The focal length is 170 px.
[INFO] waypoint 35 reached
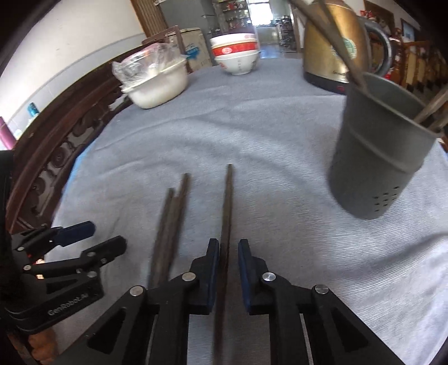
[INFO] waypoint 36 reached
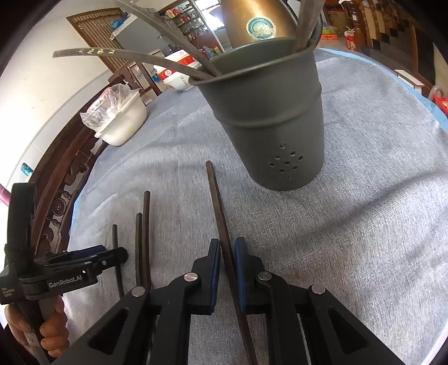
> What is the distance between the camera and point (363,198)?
about 3.9 inches
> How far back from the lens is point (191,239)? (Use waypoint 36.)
about 5.9 inches
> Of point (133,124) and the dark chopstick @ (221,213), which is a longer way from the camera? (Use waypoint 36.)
point (133,124)
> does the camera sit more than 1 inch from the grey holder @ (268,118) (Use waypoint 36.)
yes
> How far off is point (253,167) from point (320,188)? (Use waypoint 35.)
about 2.7 inches
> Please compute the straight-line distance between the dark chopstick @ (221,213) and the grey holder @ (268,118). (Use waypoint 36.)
about 3.5 inches
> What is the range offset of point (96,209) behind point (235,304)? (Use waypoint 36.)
about 7.0 inches
